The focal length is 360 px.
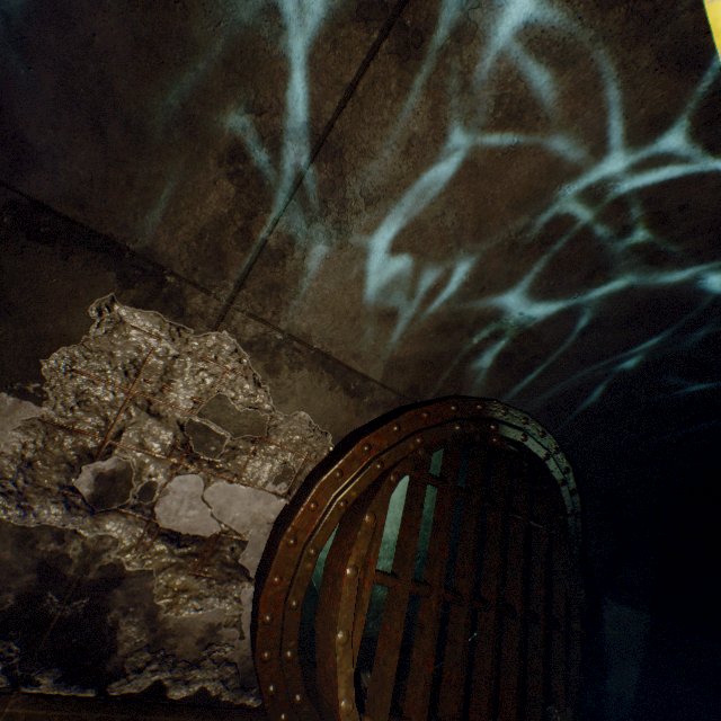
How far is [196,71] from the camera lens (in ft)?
5.39

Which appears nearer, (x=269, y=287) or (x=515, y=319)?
(x=269, y=287)

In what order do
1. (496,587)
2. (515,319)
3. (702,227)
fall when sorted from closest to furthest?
(702,227) → (515,319) → (496,587)

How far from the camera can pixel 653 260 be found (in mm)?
2152

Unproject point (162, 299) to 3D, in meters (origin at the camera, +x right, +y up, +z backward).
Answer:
(-1.14, 0.35, -2.07)

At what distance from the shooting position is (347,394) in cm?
259

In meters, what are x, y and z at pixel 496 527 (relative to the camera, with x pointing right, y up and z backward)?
(1.12, -1.38, -2.98)

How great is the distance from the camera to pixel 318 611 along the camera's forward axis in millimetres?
2197

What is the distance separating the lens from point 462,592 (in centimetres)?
264

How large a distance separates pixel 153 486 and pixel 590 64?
3065mm

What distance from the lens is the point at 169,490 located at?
226cm

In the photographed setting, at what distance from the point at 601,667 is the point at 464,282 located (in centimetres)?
508

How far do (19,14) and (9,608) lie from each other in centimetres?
292

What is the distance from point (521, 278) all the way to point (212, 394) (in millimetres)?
2115

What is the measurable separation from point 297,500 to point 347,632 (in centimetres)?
80

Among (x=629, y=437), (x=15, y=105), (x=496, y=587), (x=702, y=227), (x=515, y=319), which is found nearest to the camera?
(x=15, y=105)

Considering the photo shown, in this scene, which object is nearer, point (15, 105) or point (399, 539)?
point (15, 105)

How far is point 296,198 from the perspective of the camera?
1.99 meters

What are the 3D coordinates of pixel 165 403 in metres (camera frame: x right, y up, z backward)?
(-1.18, -0.26, -2.18)

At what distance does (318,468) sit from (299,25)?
2393mm

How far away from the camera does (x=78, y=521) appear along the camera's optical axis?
209 cm

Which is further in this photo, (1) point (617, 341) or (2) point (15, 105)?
(1) point (617, 341)

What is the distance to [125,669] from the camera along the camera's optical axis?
2270mm
